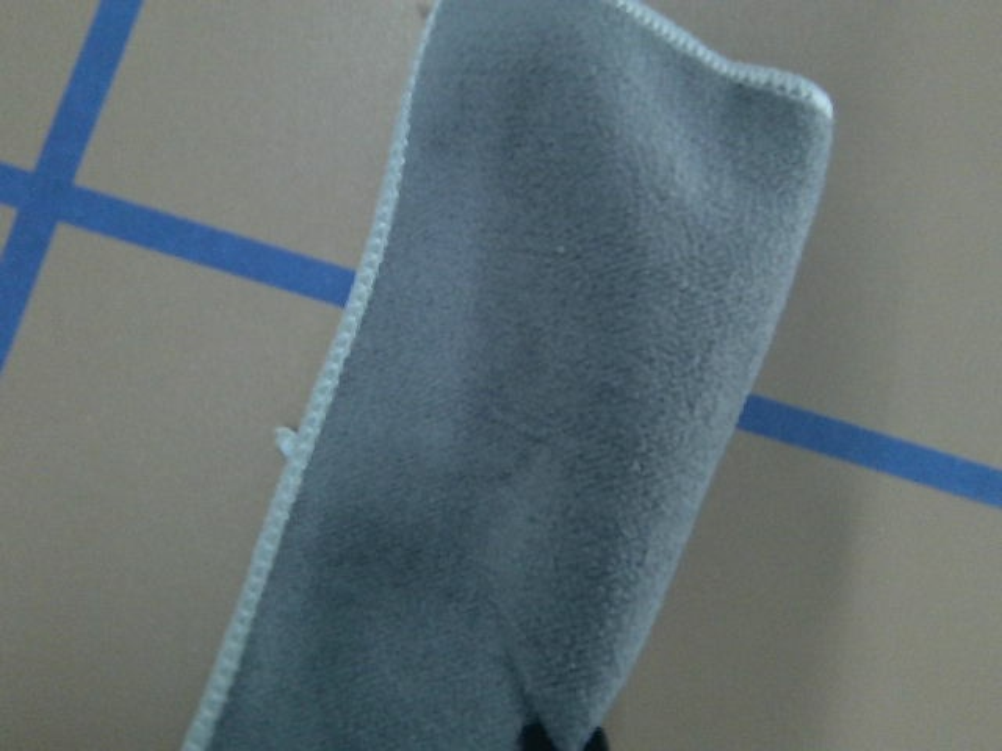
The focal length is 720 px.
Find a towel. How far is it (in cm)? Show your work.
Pixel: (597, 207)
Edges: (332, 349), (710, 476)
Apparent size = sqrt((710 - 332)^2 + (476 - 349)^2) = 399 px
True size ≈ 9.8 cm
Distance = focal length * true size / apparent size = 720 * 9.8 / 399 = 17.7 cm
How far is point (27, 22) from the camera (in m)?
0.183
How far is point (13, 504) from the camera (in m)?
0.172
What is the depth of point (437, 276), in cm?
18.0
